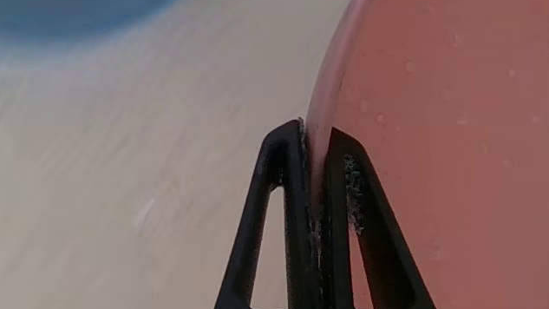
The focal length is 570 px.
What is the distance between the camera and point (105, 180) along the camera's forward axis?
0.271m

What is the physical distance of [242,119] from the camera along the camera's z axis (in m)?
0.285

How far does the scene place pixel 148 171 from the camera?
0.275 m

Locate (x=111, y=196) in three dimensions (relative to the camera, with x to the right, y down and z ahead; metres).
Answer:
(-0.080, 0.021, 0.272)

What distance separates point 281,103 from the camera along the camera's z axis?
11.39 inches

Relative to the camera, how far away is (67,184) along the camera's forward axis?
0.268 meters

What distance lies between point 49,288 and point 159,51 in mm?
128

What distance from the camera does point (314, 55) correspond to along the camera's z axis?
0.962 feet

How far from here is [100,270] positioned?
0.273 metres

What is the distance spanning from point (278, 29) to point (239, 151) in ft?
0.213

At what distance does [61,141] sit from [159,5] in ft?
0.264

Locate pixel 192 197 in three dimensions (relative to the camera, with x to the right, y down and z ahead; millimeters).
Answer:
(-41, 21, 279)

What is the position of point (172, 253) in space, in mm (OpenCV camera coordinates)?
(-51, 50, 279)

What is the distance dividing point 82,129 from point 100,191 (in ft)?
0.101

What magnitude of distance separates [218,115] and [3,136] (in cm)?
10.3

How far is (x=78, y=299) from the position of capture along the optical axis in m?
0.272

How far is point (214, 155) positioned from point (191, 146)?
0.041ft

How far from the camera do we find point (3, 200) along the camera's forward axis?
0.262 metres
